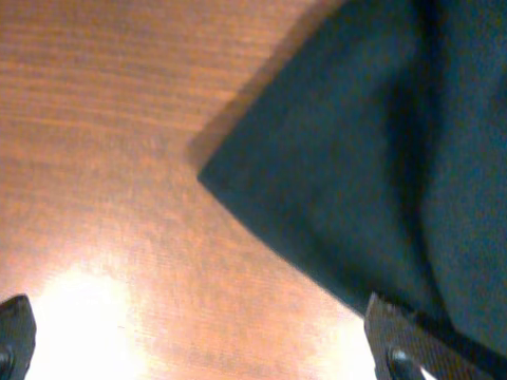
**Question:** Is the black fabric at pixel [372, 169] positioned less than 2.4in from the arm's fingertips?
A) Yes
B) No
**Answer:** B

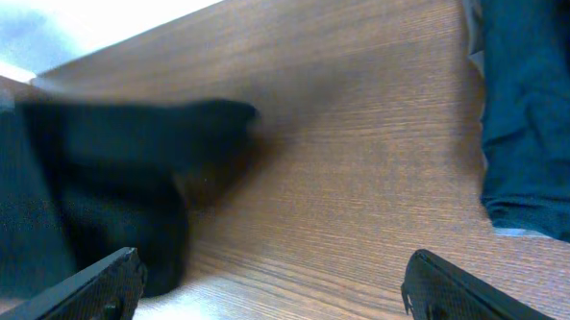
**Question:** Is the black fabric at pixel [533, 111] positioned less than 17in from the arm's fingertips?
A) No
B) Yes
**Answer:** B

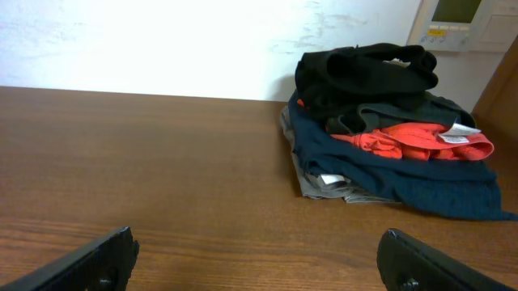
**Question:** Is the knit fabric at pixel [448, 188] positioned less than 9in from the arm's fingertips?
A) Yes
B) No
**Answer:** B

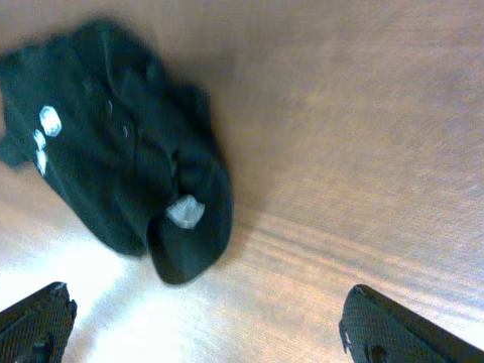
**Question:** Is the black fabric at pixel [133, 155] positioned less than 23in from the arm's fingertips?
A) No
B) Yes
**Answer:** B

